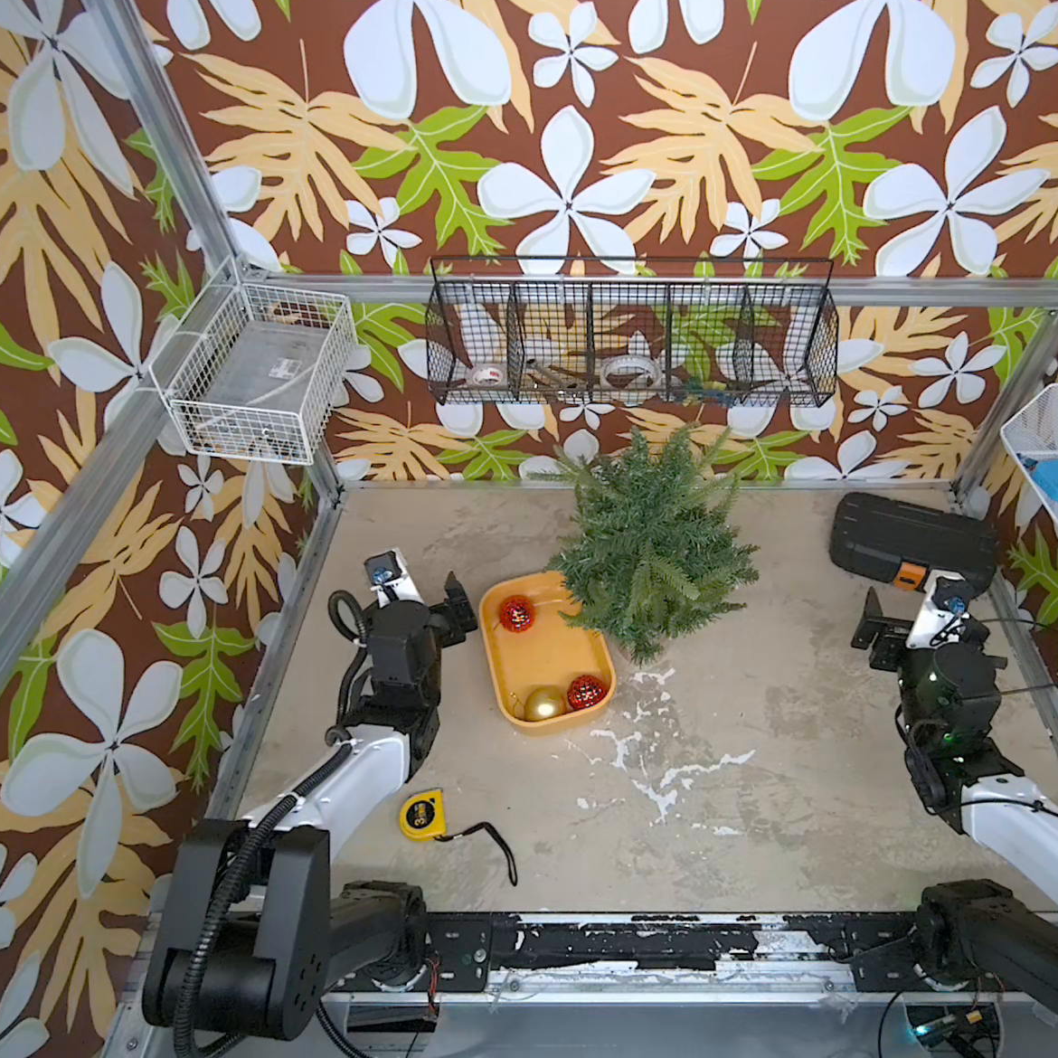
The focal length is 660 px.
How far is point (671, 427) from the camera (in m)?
1.179
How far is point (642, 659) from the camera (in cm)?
82.7
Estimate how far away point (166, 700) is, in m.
0.814
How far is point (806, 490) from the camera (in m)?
1.226
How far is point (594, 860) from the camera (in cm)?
82.7
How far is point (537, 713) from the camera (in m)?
0.904
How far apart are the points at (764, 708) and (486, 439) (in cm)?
66.5
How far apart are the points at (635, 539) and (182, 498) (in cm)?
58.8
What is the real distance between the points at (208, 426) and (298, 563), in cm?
42.8
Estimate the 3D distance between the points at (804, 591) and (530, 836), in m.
0.565
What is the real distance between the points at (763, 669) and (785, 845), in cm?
24.7
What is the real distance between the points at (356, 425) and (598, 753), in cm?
70.5
